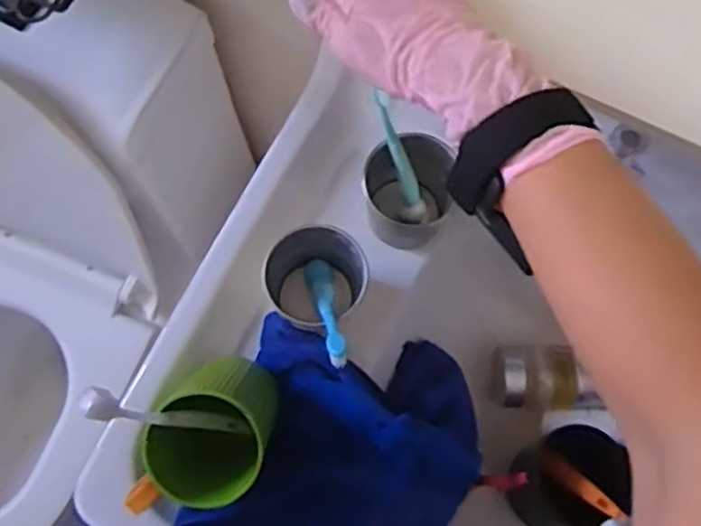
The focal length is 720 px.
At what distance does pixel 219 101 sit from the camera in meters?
0.801

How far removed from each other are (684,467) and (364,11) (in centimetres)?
26.4

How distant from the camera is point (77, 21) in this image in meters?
0.698

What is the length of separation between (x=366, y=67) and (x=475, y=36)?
63 mm

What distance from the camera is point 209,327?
579 millimetres

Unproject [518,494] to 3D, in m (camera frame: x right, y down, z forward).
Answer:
(0.151, 0.209, 0.651)

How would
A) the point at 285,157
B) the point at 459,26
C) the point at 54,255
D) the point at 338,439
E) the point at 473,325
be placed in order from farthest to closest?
the point at 54,255, the point at 473,325, the point at 285,157, the point at 338,439, the point at 459,26

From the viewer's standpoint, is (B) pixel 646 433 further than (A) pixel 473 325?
No

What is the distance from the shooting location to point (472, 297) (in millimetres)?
669

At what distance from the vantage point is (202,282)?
1.893 feet

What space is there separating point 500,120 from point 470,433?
36.3 cm

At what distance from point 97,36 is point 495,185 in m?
0.506

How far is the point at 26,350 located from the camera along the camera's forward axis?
42.28 inches

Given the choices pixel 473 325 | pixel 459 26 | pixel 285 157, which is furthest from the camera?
pixel 473 325

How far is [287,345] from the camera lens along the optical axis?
0.579 m

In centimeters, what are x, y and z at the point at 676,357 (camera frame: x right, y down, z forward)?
(12.3, 3.6, 27.2)

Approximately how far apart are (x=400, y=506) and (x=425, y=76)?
1.074ft

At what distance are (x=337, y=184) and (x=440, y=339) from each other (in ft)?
0.568

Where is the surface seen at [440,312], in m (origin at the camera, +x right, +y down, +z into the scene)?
(0.082, 0.045, 0.655)

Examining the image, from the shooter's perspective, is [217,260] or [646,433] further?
[217,260]

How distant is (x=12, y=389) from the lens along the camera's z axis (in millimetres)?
1076

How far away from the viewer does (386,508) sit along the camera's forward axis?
1.733ft

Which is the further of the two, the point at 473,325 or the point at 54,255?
the point at 54,255
